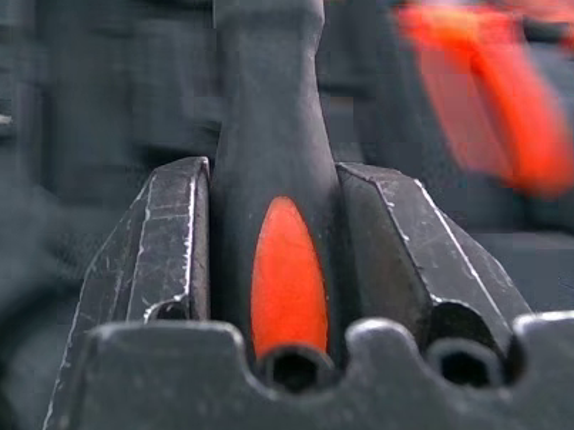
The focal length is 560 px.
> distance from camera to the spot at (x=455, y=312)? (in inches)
~2.4 inches.
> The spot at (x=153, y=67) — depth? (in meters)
~0.180 meters.
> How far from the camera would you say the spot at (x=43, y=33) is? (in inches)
~7.2 inches.
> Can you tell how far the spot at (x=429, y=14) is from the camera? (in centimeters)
~23.1 centimeters.
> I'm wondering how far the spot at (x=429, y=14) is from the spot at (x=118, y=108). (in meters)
~0.134 meters.
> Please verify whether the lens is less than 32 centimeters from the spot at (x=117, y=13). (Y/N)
Y.
